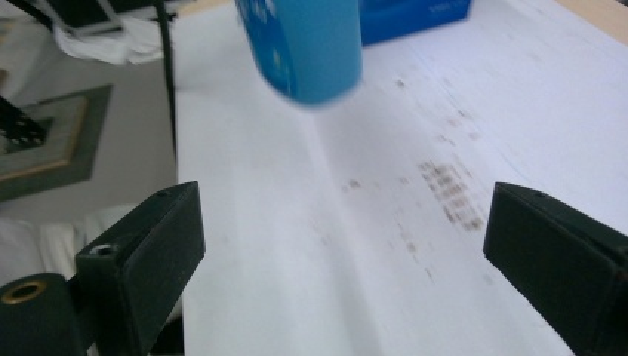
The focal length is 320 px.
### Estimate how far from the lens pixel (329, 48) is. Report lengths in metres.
Estimated at 0.123 m.

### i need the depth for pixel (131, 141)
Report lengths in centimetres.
It's roughly 132.5 cm from the lens.

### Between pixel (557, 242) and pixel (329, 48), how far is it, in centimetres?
They're about 9.5 cm apart.

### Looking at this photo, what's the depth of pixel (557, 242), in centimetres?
Maybe 7.2 cm.

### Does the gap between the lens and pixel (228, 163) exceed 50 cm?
no

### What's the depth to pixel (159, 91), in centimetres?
I'd estimate 149.9 cm.

